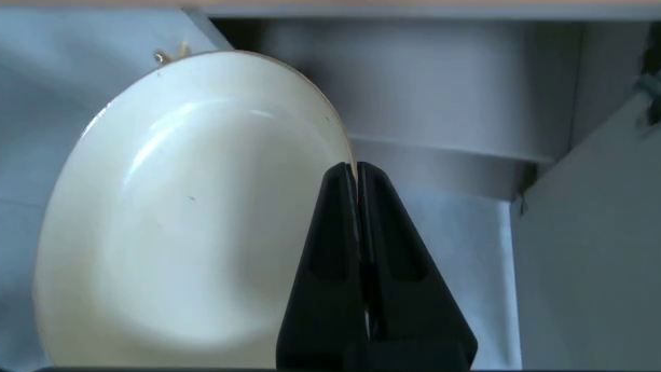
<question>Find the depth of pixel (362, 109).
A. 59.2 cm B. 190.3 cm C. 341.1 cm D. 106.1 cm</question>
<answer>A</answer>
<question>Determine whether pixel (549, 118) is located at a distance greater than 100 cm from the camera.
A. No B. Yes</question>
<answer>A</answer>
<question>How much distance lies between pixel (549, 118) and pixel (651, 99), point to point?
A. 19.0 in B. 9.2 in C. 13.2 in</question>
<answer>B</answer>
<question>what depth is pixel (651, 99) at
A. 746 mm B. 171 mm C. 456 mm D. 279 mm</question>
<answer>D</answer>
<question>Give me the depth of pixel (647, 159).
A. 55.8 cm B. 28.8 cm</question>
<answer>B</answer>
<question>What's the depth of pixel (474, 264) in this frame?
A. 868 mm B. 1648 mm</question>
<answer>A</answer>
